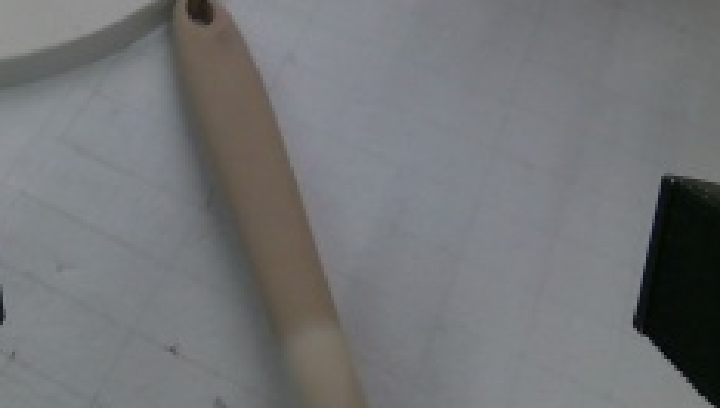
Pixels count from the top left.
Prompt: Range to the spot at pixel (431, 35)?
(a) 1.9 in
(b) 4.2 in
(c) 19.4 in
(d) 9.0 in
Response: d

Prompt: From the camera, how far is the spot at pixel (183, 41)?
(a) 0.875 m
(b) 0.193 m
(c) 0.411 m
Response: b

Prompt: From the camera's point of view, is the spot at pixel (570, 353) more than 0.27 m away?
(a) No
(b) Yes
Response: a

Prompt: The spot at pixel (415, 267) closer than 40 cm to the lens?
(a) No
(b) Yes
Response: b

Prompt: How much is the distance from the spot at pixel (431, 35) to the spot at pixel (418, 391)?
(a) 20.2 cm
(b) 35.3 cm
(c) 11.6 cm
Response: c

